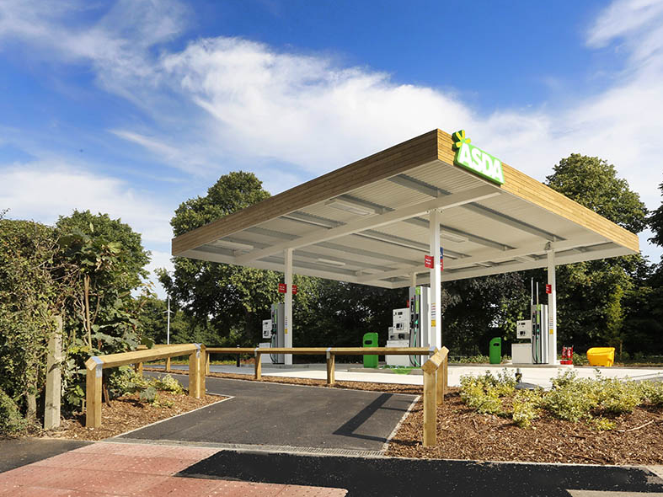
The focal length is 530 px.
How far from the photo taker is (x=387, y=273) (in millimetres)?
25454

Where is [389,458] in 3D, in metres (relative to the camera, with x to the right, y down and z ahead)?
(0.64, 2.32, 5.77)

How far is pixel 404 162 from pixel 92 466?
7.63 metres

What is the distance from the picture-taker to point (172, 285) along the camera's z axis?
35.1 m

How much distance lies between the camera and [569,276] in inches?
1229

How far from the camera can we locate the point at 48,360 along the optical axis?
7.18m

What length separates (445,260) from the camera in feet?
75.6

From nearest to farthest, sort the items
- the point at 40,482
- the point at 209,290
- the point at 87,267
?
the point at 40,482 → the point at 87,267 → the point at 209,290

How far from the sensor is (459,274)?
24.7 metres

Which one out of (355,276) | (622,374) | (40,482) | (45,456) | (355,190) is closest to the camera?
(40,482)

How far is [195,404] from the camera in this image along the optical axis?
9.41 m

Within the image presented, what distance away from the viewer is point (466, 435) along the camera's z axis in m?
6.47

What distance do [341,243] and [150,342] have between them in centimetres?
1072

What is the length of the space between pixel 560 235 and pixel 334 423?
12859 mm

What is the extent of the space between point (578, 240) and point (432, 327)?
23.5 ft

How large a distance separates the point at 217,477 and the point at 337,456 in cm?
136

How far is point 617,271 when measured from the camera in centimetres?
3095

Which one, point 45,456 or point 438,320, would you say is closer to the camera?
point 45,456

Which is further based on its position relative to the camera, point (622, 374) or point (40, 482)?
point (622, 374)

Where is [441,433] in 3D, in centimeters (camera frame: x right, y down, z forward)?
(140, 235, 663)

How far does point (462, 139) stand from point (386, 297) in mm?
23194

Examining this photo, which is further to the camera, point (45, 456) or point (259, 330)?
point (259, 330)

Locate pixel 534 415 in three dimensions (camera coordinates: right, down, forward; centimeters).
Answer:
(259, 213, 661)
